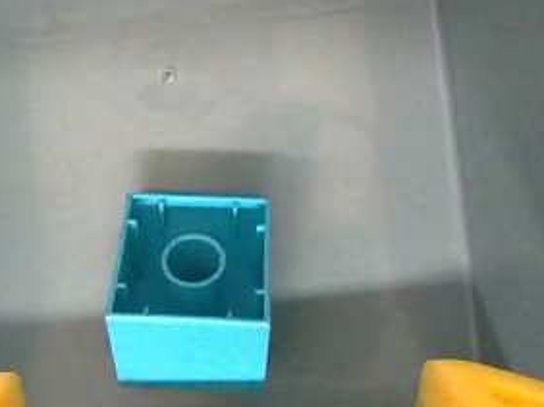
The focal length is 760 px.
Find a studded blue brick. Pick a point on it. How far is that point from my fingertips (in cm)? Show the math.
Where the fingertips would meet: pixel (221, 401), depth ≈ 9.3 cm
Studded blue brick: pixel (186, 317), depth ≈ 14.2 cm
Ahead = object depth - fingertip depth = 14.2 - 9.3 = 4.9 cm
Right of the fingertips ≈ -0.6 cm
Down from the fingertips ≈ 0.2 cm
Straight-line distance = √(ahead² + right² + down²) = √(4.9² + (-0.6)² + 0.2²) = 4.9 cm
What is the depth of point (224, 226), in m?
0.16
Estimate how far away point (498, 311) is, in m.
0.15
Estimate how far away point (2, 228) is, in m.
0.18
